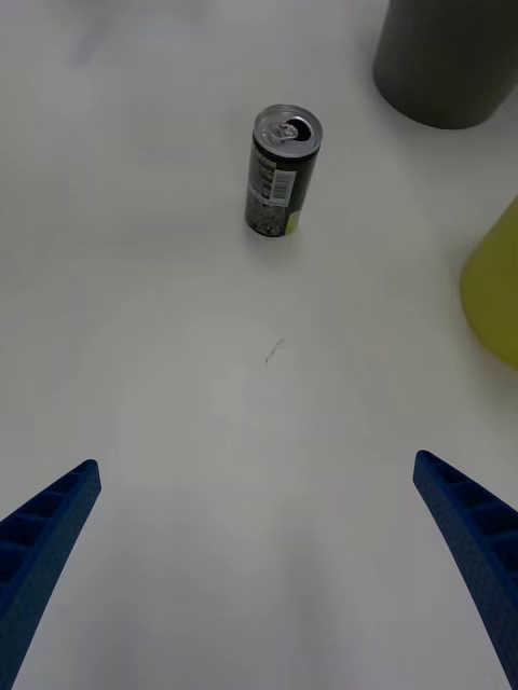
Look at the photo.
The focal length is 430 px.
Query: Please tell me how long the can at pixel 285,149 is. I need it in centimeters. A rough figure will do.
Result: 11
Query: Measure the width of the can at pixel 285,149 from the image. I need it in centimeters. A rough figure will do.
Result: 5
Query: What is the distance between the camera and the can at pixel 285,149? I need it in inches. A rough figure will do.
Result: 12
